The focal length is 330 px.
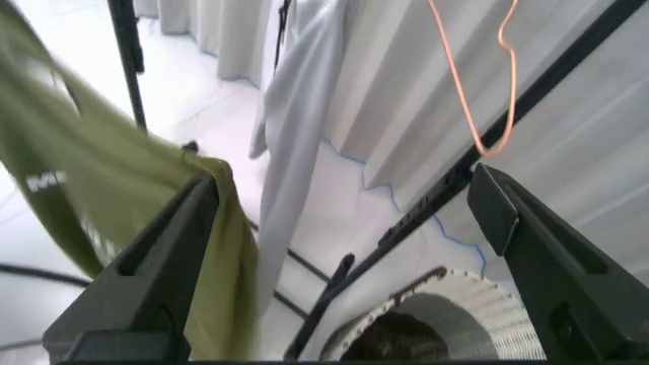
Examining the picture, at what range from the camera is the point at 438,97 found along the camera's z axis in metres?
1.03

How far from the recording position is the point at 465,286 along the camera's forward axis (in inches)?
30.19

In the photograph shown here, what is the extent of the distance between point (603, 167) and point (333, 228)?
85.2cm

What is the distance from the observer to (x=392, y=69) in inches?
43.44

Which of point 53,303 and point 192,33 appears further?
point 192,33

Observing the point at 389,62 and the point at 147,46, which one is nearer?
the point at 389,62

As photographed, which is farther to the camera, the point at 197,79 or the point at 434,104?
the point at 197,79

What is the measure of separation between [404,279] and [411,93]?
66.8 cm

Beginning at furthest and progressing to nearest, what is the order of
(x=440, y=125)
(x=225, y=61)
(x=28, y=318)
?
(x=225, y=61)
(x=440, y=125)
(x=28, y=318)

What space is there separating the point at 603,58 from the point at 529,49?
0.537 feet

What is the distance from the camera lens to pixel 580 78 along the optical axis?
843mm

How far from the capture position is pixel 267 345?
954 mm

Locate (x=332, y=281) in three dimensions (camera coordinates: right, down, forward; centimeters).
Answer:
(3.0, 33.5, 109.2)

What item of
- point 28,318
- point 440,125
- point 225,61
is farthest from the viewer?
point 225,61

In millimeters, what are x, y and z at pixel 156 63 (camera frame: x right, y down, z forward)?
(-746, -525, 1460)

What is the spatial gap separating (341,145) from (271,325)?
780 mm

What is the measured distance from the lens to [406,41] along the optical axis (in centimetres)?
102.3

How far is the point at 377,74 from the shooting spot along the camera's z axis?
3.733ft

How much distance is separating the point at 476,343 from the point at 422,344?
17.3cm

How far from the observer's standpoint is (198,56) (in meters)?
1.57

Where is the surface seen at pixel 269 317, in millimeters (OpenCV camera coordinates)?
(-165, 420, 1000)

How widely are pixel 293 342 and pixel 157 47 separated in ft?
4.63

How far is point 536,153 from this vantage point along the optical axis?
1002mm
